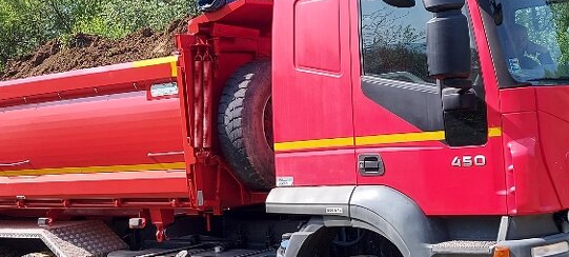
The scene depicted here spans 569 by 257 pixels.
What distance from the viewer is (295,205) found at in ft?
18.8

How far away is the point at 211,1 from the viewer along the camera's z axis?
6342 mm

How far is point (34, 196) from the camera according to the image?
24.9ft

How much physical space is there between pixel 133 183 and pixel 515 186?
3.19 metres

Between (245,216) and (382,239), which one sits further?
(245,216)

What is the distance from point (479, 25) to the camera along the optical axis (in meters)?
4.90

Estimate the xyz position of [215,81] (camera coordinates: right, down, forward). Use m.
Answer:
(-0.49, -0.33, 6.24)

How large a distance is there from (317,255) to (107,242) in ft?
7.50

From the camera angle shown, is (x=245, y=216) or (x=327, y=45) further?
(x=245, y=216)

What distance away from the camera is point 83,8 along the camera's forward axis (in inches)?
1194

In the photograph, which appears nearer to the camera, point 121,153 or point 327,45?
point 327,45

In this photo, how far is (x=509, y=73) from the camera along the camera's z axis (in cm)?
481

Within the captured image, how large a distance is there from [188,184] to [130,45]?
3.00 meters

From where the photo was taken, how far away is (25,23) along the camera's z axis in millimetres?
29983

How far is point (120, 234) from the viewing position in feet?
24.6

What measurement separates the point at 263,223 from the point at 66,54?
3.73 metres

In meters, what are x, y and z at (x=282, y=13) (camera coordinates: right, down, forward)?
(-0.01, -0.79, 5.93)

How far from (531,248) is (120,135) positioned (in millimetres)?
3356

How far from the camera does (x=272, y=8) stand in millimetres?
6262

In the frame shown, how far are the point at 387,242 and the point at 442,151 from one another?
2.95 feet

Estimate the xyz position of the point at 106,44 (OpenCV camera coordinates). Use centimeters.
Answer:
(-187, -88, 926)
